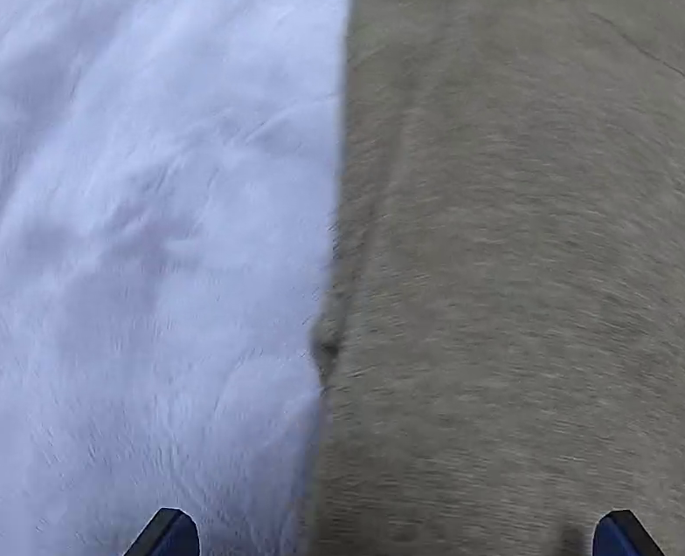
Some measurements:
Tell me how far into the scene the spot at pixel (631, 400) sits, measured from the camera.
130 millimetres.
How far is the spot at pixel (211, 210) from me, looking through this camera?
150 millimetres.
Distance, the spot at pixel (631, 547) to the spot at pixel (510, 442)?
45 millimetres.
Would you say the spot at pixel (483, 21) sits under 400 millimetres away from the camera?
Yep.
Of the spot at pixel (182, 384) and the spot at pixel (631, 547), which one is farther from the camera?
The spot at pixel (182, 384).
Distance, the spot at pixel (211, 210) to the spot at pixel (631, 400)?
128 millimetres.
From this vantage point, how far off is the spot at pixel (93, 107)?
171 millimetres.
